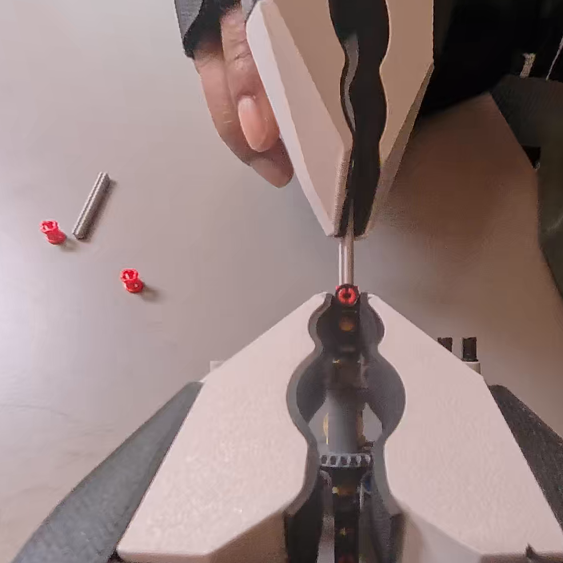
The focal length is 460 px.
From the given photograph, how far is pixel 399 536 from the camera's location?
64 mm

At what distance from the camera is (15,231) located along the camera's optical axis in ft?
0.76

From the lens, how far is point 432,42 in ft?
0.52

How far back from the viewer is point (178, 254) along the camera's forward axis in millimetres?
225

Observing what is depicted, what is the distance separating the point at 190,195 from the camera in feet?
0.81

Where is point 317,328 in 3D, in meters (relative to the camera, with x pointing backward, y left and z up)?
(-0.115, -0.010, -0.012)

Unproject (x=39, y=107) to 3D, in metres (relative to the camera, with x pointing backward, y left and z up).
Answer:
(-0.282, 0.125, 0.089)

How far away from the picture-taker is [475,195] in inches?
9.93

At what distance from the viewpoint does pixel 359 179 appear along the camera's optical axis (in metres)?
0.15

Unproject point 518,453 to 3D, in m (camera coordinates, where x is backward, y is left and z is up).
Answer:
(-0.071, -0.041, -0.030)

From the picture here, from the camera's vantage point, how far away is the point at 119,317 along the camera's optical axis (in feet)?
0.67

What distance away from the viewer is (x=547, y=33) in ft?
1.10
